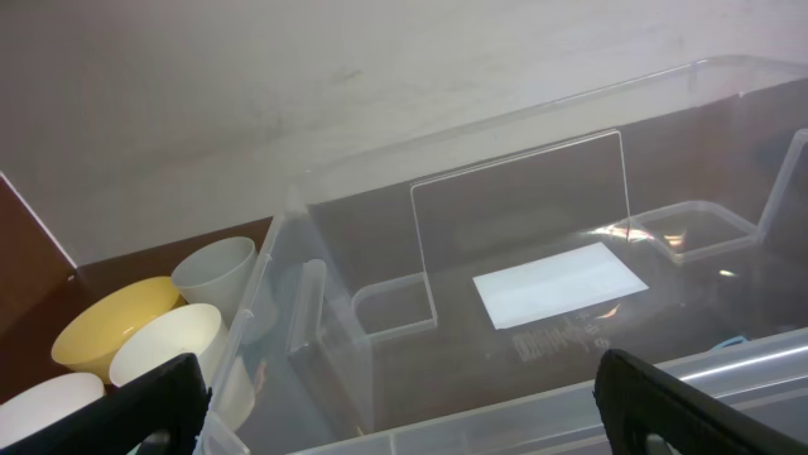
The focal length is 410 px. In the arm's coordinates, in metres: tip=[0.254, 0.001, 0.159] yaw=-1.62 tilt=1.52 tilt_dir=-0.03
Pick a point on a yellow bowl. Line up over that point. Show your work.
Yellow bowl: pixel (89, 343)
Where the gripper would land: below the image
Error right in the image: about -0.358 m
Error up in the image: about 0.225 m
Image right, in the arm's axes = (cos(yaw), sin(yaw)) = (cos(-1.62), sin(-1.62)) = (-0.049, -0.999)
Image up, in the arm's axes = (-sin(yaw), cos(yaw)) = (0.999, -0.049)
Move = error right * image right + error up * image up = -0.358 * (-0.049, -0.999) + 0.225 * (0.999, -0.049) = (0.242, 0.347) m
Goal = tip + move = (0.254, 0.001) + (0.242, 0.347) = (0.496, 0.348) m
Length of the move = sqrt(0.242^2 + 0.347^2) = 0.423 m
Lined up already (within 0.02 m)? 0.423 >= 0.02, so no
